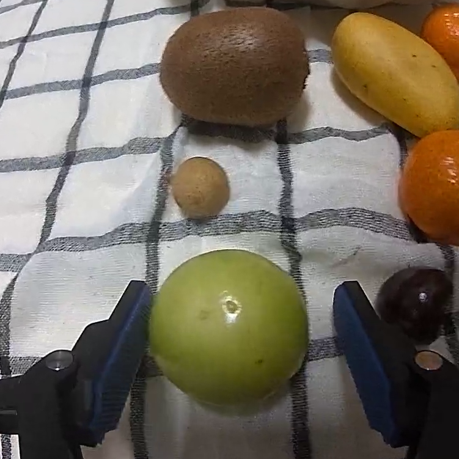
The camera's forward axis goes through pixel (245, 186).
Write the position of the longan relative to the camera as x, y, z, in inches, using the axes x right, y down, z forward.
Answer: (-0.6, -0.1, 5.5)
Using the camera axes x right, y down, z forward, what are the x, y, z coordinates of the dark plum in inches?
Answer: (2.2, 1.4, 4.4)
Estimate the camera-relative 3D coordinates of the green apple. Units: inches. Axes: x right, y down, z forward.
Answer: (-0.2, 1.3, 3.5)
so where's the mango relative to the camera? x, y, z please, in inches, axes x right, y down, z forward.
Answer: (2.7, -2.0, 5.9)
